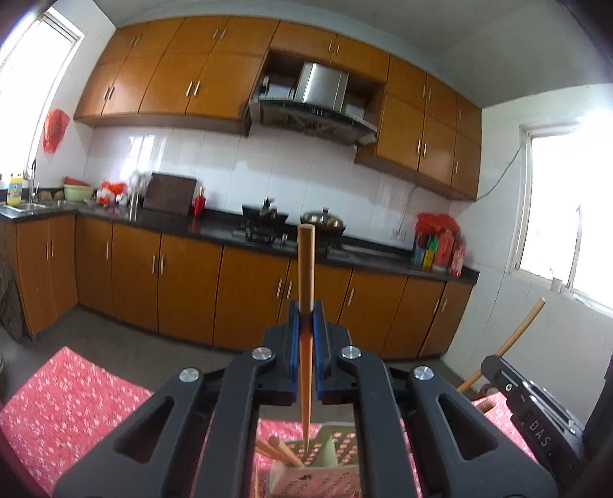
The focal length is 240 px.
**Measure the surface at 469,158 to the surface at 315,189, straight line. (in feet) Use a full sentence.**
In the real scene, the surface at 469,158 and the surface at 315,189 are separated by 4.7 ft, point to point.

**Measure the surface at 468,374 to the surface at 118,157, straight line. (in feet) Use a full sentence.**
In the real scene, the surface at 468,374 and the surface at 118,157 are separated by 11.5 ft, point to point.

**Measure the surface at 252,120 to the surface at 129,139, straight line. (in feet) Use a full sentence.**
In the real scene, the surface at 252,120 and the surface at 129,139 are separated by 3.7 ft, point to point.

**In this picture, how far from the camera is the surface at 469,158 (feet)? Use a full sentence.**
Seen from the camera, the surface at 469,158 lies at a depth of 5.2 ft.

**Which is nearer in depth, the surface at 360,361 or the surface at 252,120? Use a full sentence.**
Between the surface at 360,361 and the surface at 252,120, the one that comes first in depth is the surface at 360,361.

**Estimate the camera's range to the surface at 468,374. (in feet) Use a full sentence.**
The range from the camera to the surface at 468,374 is 4.5 ft.

